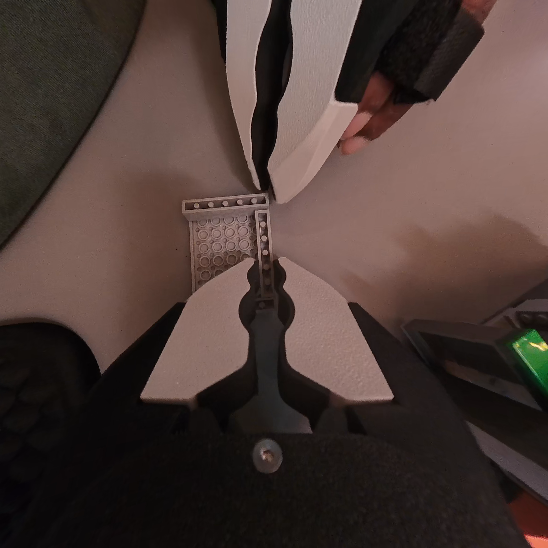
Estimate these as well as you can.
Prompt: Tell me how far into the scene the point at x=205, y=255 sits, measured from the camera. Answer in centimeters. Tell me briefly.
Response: The depth of the point at x=205, y=255 is 14.9 cm.

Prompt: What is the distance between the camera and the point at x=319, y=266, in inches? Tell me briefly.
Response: From the viewpoint of this photo, the point at x=319, y=266 is 6.0 in away.

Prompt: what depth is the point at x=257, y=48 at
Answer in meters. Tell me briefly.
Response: From the viewpoint of this photo, the point at x=257, y=48 is 0.100 m away.

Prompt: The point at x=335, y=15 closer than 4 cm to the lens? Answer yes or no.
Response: no

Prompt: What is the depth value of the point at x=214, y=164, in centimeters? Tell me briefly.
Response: Looking through the camera, the point at x=214, y=164 is about 16.2 cm away.

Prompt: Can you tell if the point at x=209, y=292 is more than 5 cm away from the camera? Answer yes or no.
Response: yes

